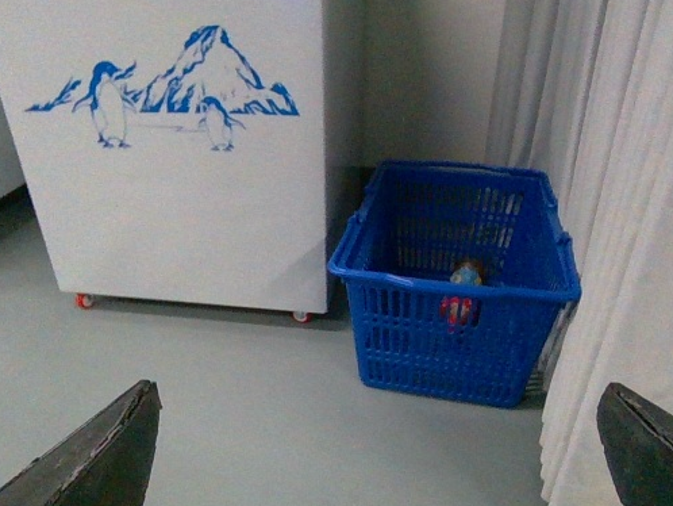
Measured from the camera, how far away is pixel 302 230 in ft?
2.836

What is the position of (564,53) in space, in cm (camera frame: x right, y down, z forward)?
(36.6, -32.0, 88.0)

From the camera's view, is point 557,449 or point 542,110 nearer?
point 557,449

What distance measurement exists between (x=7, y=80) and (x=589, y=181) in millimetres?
831

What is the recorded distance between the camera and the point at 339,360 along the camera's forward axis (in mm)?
957

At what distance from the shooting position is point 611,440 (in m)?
0.096

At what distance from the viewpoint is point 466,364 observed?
32.15 inches

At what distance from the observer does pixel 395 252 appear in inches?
42.82

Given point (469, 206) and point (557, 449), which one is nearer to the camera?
point (557, 449)

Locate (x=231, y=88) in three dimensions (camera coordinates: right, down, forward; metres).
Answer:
(-0.148, -0.232, 0.773)

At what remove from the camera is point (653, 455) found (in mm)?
84

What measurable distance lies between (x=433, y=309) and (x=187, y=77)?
483mm

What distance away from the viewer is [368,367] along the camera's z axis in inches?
33.97

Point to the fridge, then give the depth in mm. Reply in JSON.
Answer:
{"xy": [153, 127], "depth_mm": 817}

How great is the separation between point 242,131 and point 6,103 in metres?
0.374

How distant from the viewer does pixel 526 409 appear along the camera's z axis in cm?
85.8

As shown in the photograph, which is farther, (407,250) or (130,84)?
(407,250)

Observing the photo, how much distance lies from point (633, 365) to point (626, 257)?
10.0 cm
